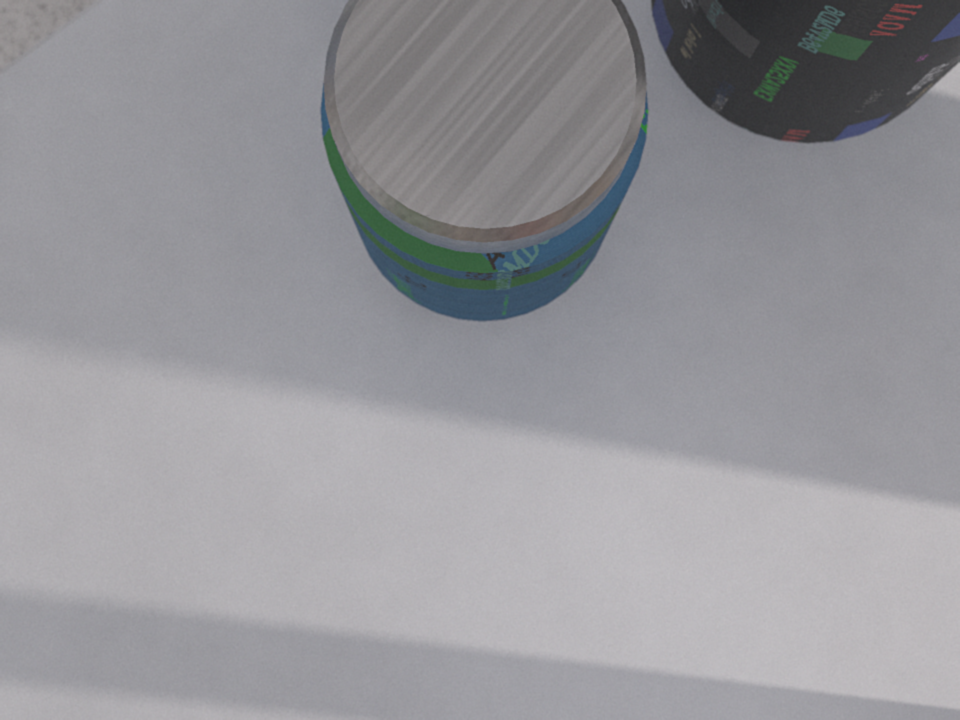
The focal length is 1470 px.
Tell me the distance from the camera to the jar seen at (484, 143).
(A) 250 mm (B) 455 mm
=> (A) 250 mm
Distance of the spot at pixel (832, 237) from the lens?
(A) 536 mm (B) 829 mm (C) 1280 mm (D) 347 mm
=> (D) 347 mm
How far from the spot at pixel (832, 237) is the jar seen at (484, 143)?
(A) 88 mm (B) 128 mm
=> (B) 128 mm
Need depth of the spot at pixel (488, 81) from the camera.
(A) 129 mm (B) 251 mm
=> (B) 251 mm
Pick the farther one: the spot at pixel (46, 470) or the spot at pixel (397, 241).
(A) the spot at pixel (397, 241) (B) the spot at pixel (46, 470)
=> (B) the spot at pixel (46, 470)
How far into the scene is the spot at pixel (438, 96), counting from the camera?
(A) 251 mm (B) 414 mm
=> (A) 251 mm
